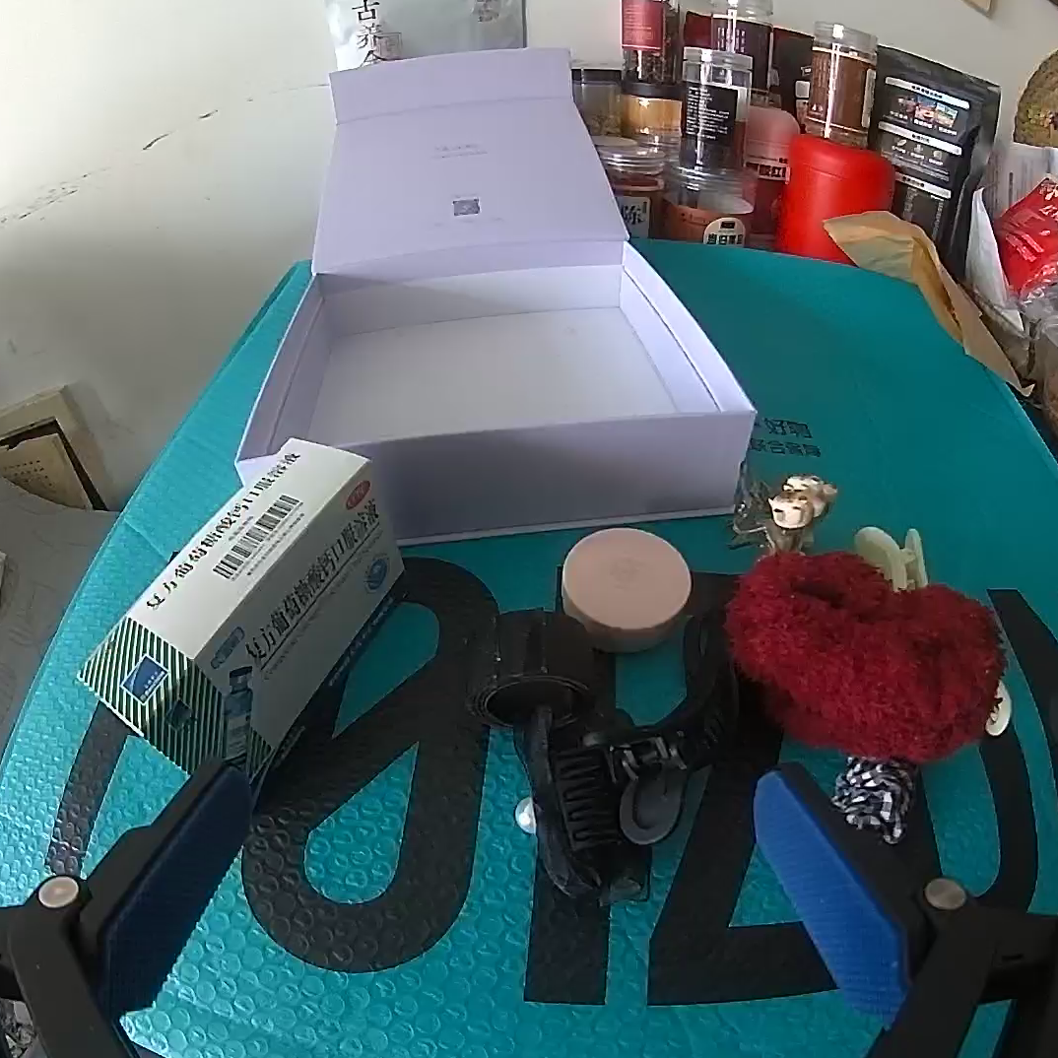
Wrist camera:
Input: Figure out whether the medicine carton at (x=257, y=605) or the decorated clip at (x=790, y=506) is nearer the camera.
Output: medicine carton
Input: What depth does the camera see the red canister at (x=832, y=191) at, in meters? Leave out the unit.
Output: 0.38
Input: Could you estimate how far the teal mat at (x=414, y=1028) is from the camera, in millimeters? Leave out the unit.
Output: 148
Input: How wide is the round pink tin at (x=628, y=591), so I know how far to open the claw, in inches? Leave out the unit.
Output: 2
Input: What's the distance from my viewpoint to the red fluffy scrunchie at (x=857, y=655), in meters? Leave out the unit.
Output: 0.16
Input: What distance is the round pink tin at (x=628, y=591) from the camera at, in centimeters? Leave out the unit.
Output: 23
